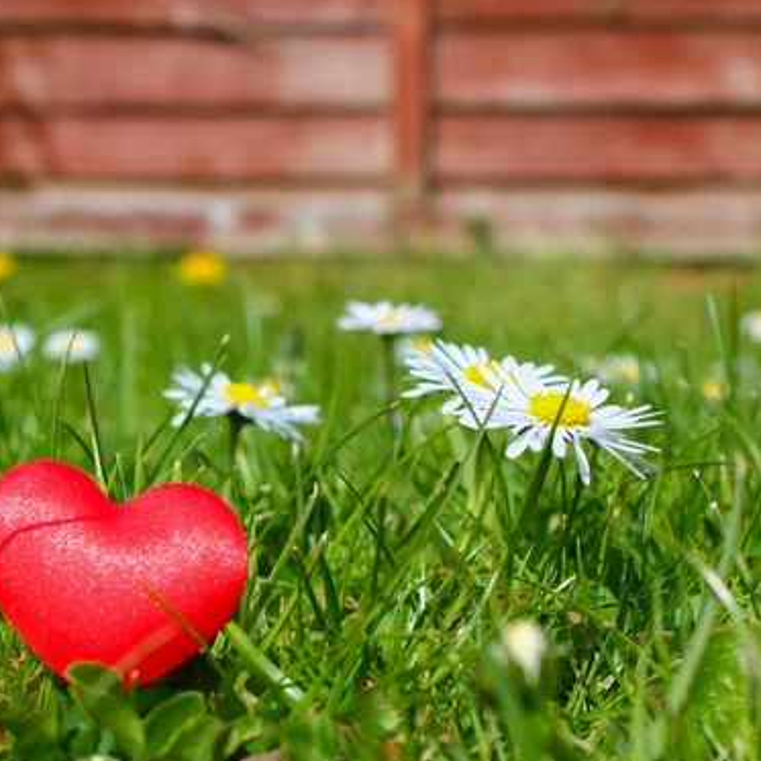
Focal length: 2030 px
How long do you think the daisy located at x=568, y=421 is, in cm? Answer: 2.4 cm
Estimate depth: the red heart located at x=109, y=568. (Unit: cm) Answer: 24.0 cm
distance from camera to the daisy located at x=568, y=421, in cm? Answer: 26.3 cm
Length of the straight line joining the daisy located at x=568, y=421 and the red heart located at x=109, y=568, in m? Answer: 0.066 m
